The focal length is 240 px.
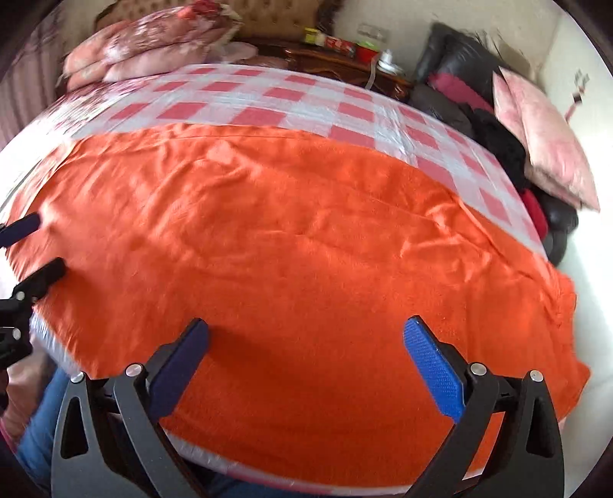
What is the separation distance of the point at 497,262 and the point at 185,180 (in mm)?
286

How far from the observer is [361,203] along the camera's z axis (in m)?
0.181

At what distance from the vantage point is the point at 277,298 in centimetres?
13.3

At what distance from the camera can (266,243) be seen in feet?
0.494

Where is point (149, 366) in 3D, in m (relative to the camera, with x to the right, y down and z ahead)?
(-0.058, 0.041, 0.065)

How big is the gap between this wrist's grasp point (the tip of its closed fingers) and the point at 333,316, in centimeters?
1.4

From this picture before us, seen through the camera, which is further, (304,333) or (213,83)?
(213,83)

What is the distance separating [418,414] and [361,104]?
1.429 ft

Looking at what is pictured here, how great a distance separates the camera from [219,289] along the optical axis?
0.129m

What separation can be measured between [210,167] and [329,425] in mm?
200

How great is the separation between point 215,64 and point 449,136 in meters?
0.567

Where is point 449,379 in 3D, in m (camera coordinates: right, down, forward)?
(0.050, 0.044, 0.064)

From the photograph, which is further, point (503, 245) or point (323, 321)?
point (503, 245)

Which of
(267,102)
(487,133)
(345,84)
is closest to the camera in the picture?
(267,102)

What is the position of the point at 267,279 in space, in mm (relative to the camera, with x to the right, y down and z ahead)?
(-24, 15, 138)

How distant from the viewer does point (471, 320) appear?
0.143 metres

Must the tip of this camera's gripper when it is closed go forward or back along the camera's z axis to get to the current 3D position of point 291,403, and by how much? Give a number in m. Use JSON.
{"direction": "back", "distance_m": 0.028}

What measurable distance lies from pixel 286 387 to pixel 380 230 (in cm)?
12.6

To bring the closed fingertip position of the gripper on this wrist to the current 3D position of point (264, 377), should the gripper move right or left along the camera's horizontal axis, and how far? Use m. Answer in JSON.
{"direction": "left", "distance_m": 0.023}

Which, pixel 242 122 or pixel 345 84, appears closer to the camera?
pixel 242 122

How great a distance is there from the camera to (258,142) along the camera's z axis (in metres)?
0.189

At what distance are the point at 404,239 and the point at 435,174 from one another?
0.509 ft

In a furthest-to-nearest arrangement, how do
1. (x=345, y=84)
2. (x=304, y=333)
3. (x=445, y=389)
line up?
(x=345, y=84) → (x=304, y=333) → (x=445, y=389)

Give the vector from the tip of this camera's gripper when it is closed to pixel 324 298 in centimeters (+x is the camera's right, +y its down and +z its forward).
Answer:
(0.8, -1.0, 0.9)

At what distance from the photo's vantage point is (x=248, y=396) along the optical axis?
0.100 m

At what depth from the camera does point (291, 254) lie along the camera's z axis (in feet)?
0.491

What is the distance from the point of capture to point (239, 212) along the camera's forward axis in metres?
0.158
